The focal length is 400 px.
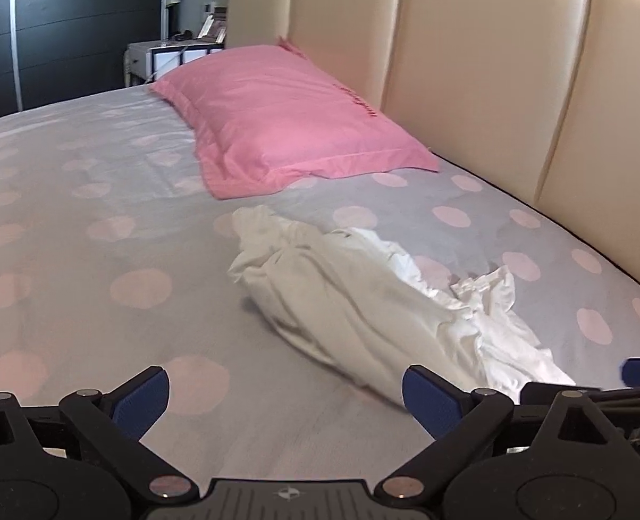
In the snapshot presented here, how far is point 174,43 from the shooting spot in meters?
1.527

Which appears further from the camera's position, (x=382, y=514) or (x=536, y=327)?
(x=536, y=327)

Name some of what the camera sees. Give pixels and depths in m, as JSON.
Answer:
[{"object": "pink pillow", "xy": [286, 118], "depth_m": 0.711}]

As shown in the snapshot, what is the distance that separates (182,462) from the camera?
263 mm

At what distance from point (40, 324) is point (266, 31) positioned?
1.280m

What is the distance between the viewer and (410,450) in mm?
298

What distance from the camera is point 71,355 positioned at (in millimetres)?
324

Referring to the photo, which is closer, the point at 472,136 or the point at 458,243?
the point at 458,243

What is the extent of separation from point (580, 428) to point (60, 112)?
139.6cm

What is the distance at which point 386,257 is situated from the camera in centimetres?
43.5

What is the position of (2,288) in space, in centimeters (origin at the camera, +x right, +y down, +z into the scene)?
(-39.3, 3.2, 37.5)

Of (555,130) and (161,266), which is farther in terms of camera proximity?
(555,130)

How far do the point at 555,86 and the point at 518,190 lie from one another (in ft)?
0.795

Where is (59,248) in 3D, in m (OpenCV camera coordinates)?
(-0.355, -0.019, 0.456)

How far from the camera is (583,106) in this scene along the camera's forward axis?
0.590 metres

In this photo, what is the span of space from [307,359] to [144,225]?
320mm

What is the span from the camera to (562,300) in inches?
19.62

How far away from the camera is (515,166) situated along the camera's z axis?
2.479ft
